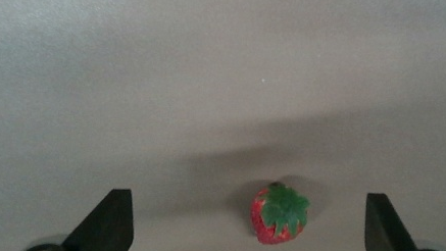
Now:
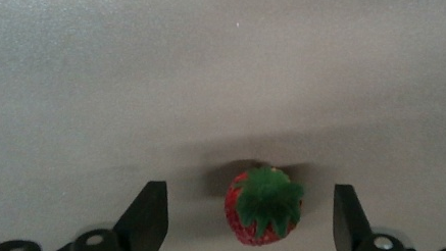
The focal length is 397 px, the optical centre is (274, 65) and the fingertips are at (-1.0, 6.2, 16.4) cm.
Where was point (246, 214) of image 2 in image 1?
[268, 218]
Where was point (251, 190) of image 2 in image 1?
[272, 200]
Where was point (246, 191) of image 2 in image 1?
[268, 201]
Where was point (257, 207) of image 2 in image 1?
[276, 212]
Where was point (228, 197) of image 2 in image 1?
[253, 205]
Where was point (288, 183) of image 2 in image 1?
[300, 191]
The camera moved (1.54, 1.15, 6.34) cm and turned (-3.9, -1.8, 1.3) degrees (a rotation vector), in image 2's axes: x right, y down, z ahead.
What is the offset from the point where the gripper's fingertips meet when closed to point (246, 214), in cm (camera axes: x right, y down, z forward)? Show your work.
Match in image 1: (268, 218)
Lens distortion: small
Corrected for the turn = (268, 218) rotated by (3.9, 1.8, -1.3) degrees = (284, 188)
Shift in x = 284 - 246 = 38 px
Pixels from centre = 284 - 274 = 10 px
Depth = (focal length * move right - pixels from centre * move ahead) / shift = (397 * 1.54 - 10 * 6.34) / 38 = (611.38 - 63.4) / 38 = 547.98 / 38 = 14.4 cm
Right of the camera = (x - centre x) * depth / focal length = (246 - 274) * 14.4 / 397 = -1.0 cm
Down from the camera = (y - centre y) * depth / focal length = (214 - 65) * 14.4 / 397 = 5.4 cm
From the fingertips = (right, down, depth) - fingertips = (-1.0, 5.4, 14.4) - (-1.0, 6.2, 16.4) = (0.0, -0.8, -2.0) cm
Between the fingers? yes
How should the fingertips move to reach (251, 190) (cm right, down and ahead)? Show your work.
Match in image 1: (272, 200)
Lens distortion: small
Corrected for the turn = (272, 200) rotated by (3.9, 1.8, -1.3) degrees = (287, 170)
Shift in x = 287 - 251 = 36 px
Pixels from centre = 287 - 274 = 13 px
Depth = (focal length * move right - pixels from centre * move ahead) / shift = (397 * 1.54 - 13 * 6.34) / 36 = (611.38 - 82.42) / 36 = 528.96 / 36 = 14.7 cm
Right of the camera = (x - centre x) * depth / focal length = (251 - 274) * 14.7 / 397 = -0.9 cm
Down from the camera = (y - centre y) * depth / focal length = (190 - 65) * 14.7 / 397 = 4.6 cm
From the fingertips = (right, down, depth) - fingertips = (-0.9, 4.6, 14.7) - (-1.0, 6.2, 16.4) = (0.1, -1.6, -1.7) cm
Between the fingers? maybe
